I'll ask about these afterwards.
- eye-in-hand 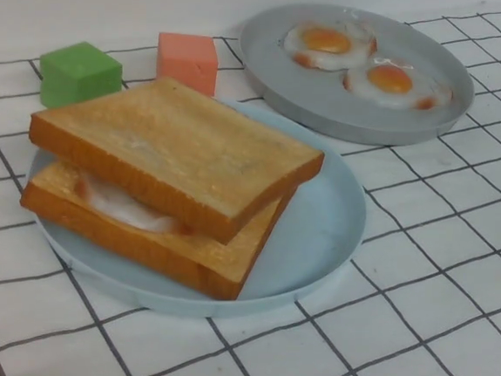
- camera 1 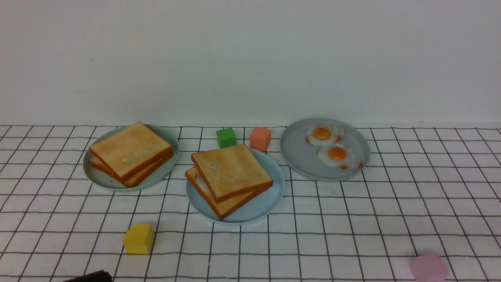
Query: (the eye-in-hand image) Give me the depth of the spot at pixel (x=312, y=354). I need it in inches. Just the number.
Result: 16.7
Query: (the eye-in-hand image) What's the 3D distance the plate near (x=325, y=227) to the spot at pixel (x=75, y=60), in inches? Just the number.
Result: 7.5
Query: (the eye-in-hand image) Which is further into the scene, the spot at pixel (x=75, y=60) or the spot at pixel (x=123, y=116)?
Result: spot at pixel (x=75, y=60)
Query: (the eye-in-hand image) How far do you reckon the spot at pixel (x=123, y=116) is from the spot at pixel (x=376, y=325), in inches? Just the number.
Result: 7.3
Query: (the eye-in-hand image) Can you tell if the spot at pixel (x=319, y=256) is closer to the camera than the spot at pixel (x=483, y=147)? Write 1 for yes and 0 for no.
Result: 1
